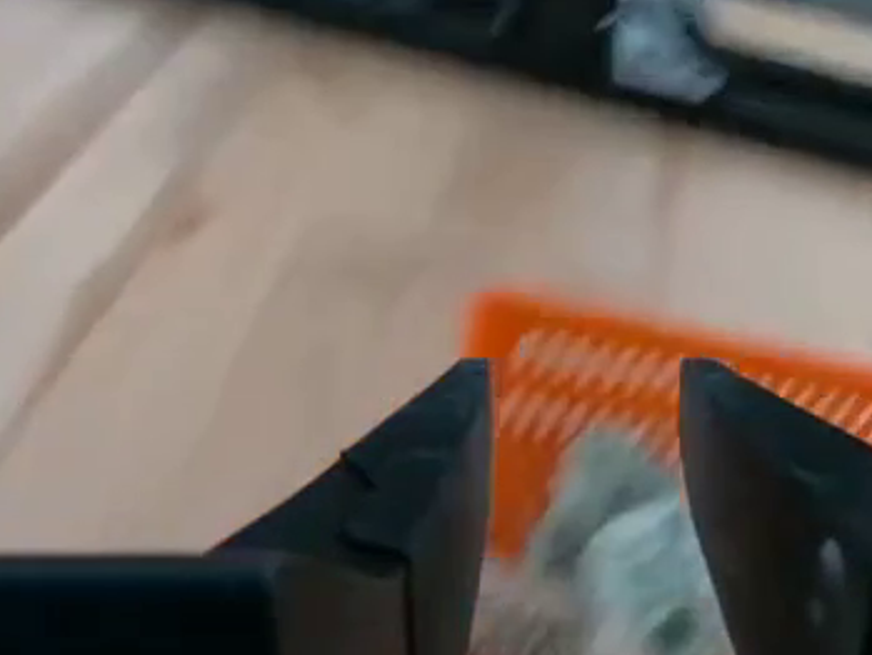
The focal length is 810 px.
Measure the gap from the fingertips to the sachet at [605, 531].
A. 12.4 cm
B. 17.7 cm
A
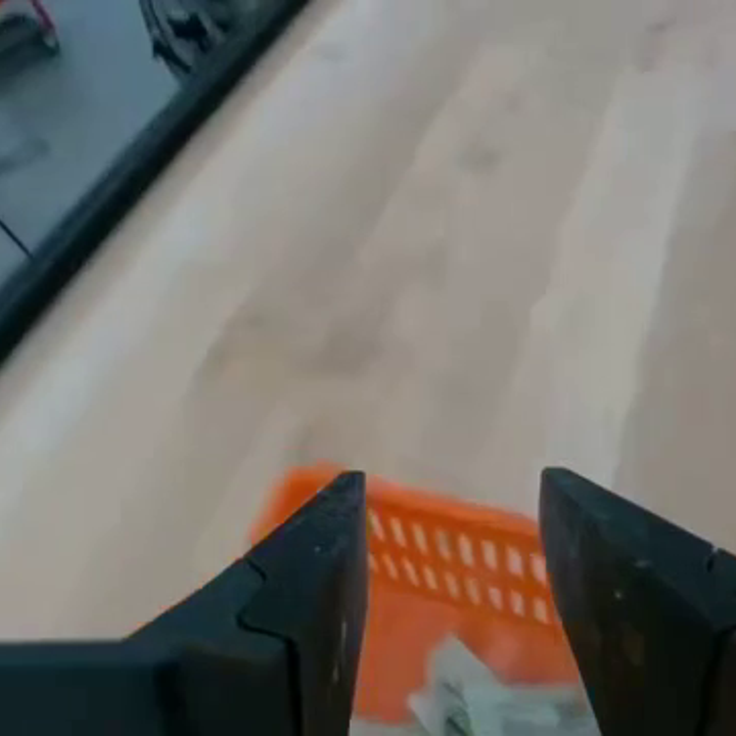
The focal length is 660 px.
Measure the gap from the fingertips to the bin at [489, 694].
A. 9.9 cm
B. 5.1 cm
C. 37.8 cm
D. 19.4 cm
A
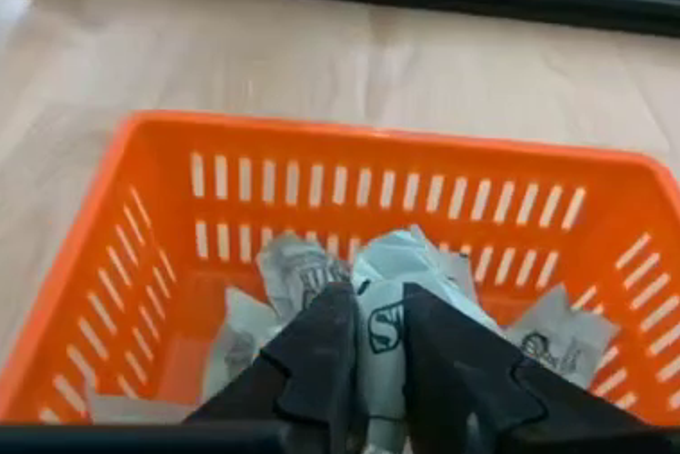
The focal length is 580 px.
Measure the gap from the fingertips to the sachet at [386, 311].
1.1 cm.
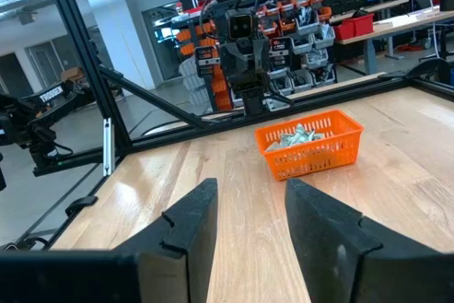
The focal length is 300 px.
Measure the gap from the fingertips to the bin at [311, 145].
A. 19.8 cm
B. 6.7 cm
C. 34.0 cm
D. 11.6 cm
C
